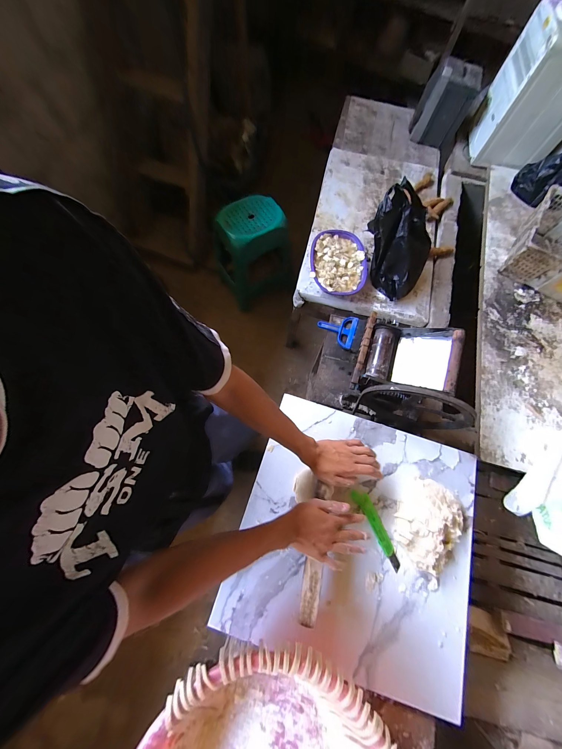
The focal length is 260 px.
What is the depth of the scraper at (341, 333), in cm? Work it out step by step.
Edge pixels: (317, 324), (358, 324)
Actual size parallel to the image plane ≈ 15.5 cm
Apparent size = 358 - 317 = 41 px
Depth = focal length · actual size / apparent size = 260 · 15.5 / 41 = 98.3 cm
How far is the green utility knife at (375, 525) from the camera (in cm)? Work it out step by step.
Edge pixels: (352, 489), (399, 568)
Actual size parallel to the image plane ≈ 20.3 cm
Apparent size = √((399 - 352)² + (568 - 489)²) = 92 px
Depth = focal length · actual size / apparent size = 260 · 20.3 / 92 = 57.4 cm
